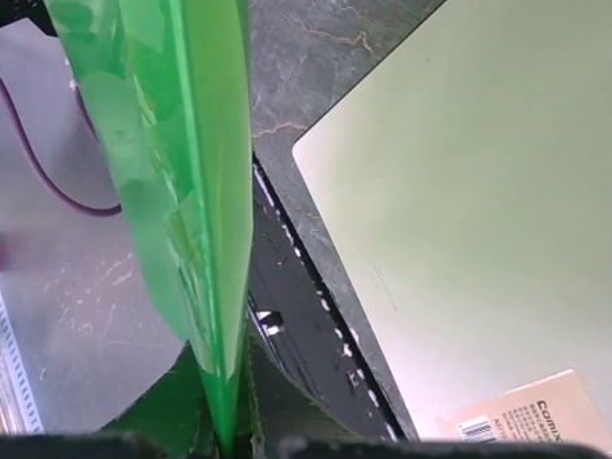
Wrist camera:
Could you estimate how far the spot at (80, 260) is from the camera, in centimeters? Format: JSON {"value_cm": 57.9}
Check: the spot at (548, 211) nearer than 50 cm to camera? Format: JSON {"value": true}
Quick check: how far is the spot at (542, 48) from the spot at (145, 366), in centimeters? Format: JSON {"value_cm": 40.0}
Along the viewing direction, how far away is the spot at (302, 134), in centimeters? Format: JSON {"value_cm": 39.3}
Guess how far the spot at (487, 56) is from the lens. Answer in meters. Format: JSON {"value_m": 0.314}
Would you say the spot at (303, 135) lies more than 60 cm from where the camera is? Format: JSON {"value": false}
